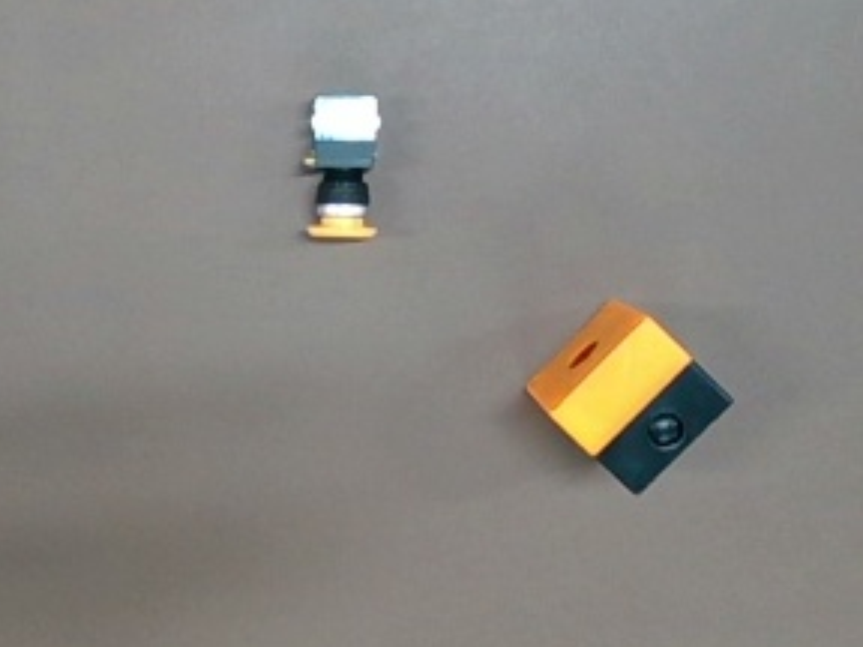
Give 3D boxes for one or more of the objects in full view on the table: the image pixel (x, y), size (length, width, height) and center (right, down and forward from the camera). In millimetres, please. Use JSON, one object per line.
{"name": "orange and black block", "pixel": [624, 387], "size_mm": [73, 73, 76], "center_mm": [100, 33, 644]}

